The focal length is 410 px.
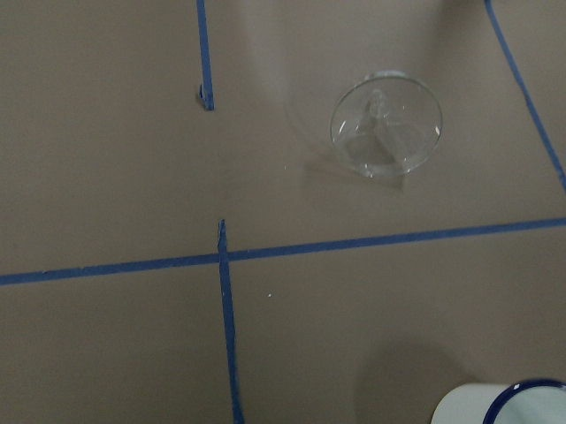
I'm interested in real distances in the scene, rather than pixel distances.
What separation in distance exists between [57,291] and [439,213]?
0.357 metres

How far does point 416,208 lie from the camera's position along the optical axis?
40.0 cm

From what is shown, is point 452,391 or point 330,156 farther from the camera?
point 330,156

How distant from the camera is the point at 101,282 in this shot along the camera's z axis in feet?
1.175

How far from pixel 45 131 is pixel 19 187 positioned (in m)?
0.061

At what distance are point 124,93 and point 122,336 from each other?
0.782 ft

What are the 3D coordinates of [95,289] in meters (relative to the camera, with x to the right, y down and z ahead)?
(-0.163, 0.065, 0.356)

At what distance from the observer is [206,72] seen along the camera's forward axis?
1.417ft

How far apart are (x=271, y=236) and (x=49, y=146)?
0.230 meters

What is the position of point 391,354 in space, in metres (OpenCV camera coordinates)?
(0.093, 0.121, 0.356)

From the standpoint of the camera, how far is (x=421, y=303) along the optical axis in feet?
1.220

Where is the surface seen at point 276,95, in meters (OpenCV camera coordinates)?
(-0.007, -0.124, 0.429)

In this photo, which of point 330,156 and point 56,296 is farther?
point 330,156

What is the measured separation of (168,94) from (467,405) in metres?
0.398

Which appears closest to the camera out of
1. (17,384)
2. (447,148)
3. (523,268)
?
(17,384)

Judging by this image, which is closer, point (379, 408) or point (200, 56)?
point (379, 408)

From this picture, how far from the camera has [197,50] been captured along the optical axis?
441 mm

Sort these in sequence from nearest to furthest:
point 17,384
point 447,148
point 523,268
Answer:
point 17,384, point 523,268, point 447,148

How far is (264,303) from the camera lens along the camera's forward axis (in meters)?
0.362

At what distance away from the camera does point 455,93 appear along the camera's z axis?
446mm

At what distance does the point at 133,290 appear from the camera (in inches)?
14.10

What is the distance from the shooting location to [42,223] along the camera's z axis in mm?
371

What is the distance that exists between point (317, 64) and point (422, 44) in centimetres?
12.5
